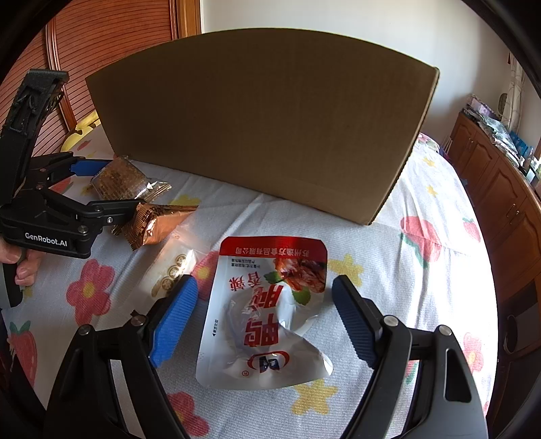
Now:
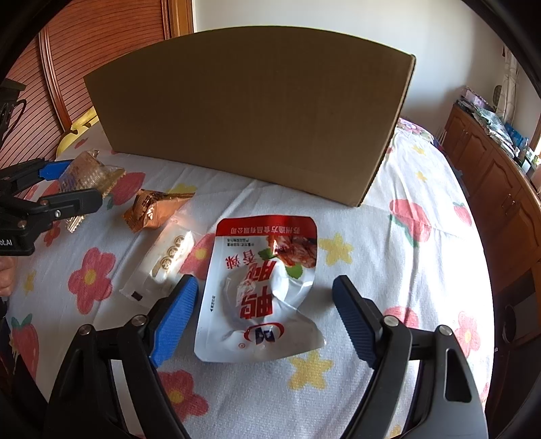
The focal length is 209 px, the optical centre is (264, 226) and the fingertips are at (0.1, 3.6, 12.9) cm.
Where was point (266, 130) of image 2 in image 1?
[277, 142]
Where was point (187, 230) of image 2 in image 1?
[189, 248]
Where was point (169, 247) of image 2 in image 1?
[170, 266]
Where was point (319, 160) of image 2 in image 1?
[333, 176]
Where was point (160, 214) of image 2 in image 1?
[161, 229]
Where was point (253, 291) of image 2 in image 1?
[258, 318]
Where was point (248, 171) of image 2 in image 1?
[255, 184]
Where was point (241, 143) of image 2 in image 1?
[249, 155]
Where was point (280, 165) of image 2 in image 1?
[290, 180]
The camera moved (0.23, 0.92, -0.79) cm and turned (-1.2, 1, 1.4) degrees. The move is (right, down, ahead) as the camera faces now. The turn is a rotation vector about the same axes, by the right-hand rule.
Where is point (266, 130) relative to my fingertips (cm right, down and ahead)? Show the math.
In image 1: (277, 142)
Lens distortion: small
Corrected for the turn = (277, 142) rotated by (1.2, -1, -1.4) degrees = (271, 137)
Disparity in y = 137 - 130 = 7 px, too small to triangulate
Depth by eye ≈ 12.6 cm
Right of the camera ≈ 0.1 cm
Down from the camera ≈ -6.3 cm
Offset = (right, down, depth) - fingertips = (0.1, -6.3, 12.6) - (0.1, 3.6, 12.9) = (0.0, -9.9, -0.3) cm
Would closing now pinch that exact spot? no
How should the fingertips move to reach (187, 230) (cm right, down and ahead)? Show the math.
In image 1: (189, 248)
Lens distortion: small
Corrected for the turn = (189, 248) rotated by (1.2, -1, -1.4) degrees = (186, 246)
Disparity in y = 246 - 230 = 16 px
Pixels from centre = 246 - 226 = 20 px
Depth = (focal length × move down - pixels from centre × move ahead) / disparity = (209 × 0.92 - 20 × (-0.79)) / 16 = (192.28 - (-15.8)) / 16 = 208.08 / 16 = 13.0 cm
Right of the camera ≈ -5.1 cm
Down from the camera ≈ 0.3 cm
Offset = (right, down, depth) - fingertips = (-5.1, 0.3, 13.0) - (0.1, 3.6, 12.9) = (-5.2, -3.3, 0.1) cm
Would closing now pinch that exact spot? no
